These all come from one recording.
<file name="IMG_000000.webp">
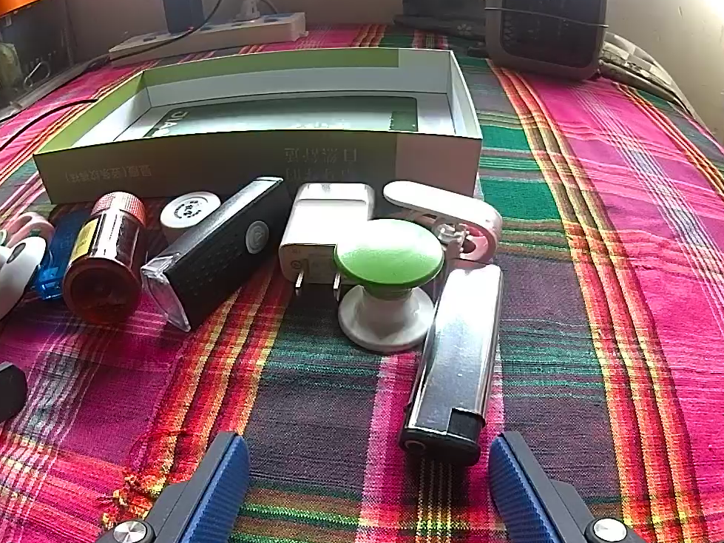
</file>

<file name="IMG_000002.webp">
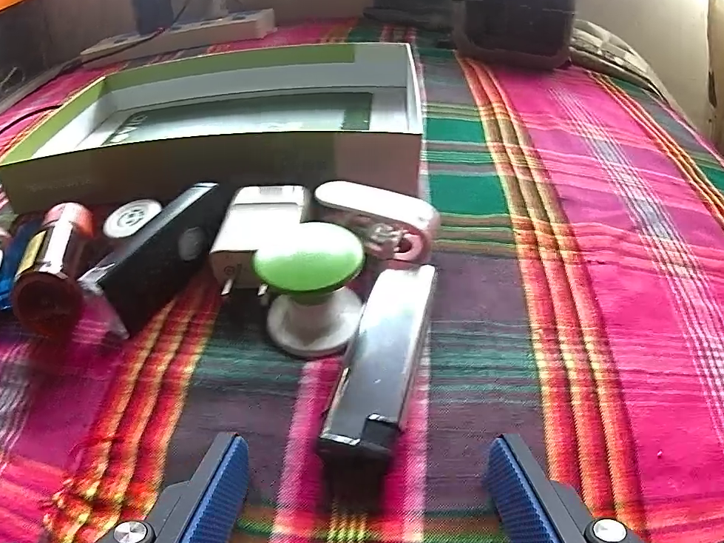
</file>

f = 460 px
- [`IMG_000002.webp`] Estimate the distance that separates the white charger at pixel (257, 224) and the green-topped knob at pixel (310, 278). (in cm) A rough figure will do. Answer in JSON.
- {"result_cm": 5}
